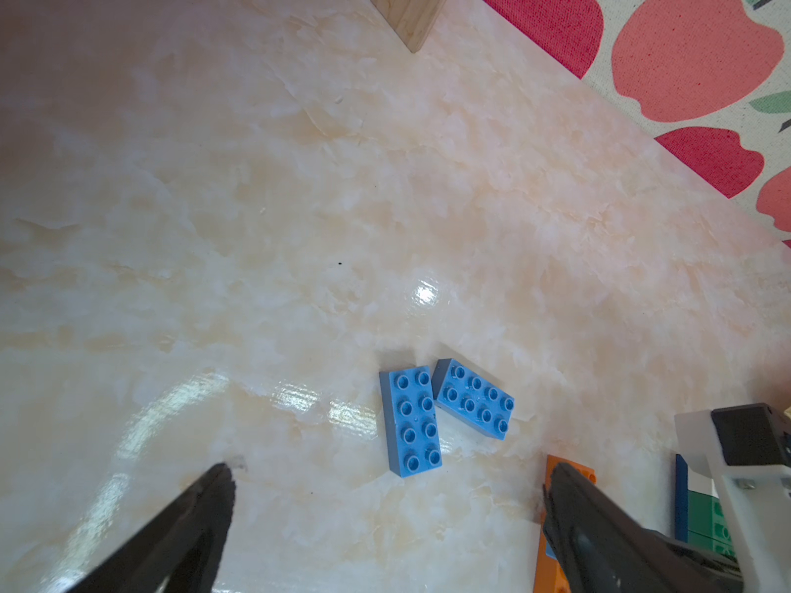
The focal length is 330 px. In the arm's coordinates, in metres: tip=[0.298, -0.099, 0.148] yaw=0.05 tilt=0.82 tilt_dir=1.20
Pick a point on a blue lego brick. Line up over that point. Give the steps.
Blue lego brick: pixel (415, 455)
Spot straight below the gripper: (311, 425)
Error right in the picture ~ 0.064 m
Error up in the picture ~ -0.018 m
Picture right, in the arm's axes = (cos(yaw), sin(yaw)) = (cos(0.05), sin(0.05)) = (0.999, 0.050)
Picture up, in the arm's axes = (-sin(yaw), cos(yaw)) = (-0.050, 0.999)
Move = error right * picture right + error up * picture up = 0.064 * (0.999, 0.050) + (-0.018) * (-0.050, 0.999) = (0.065, -0.015) m
Goal = tip + move = (0.298, -0.099) + (0.065, -0.015) = (0.363, -0.114) m
Length of the move = sqrt(0.065**2 + (-0.015)**2) = 0.067 m
Lined up before moving (within 0.02 m)? 0.067 >= 0.02, so no
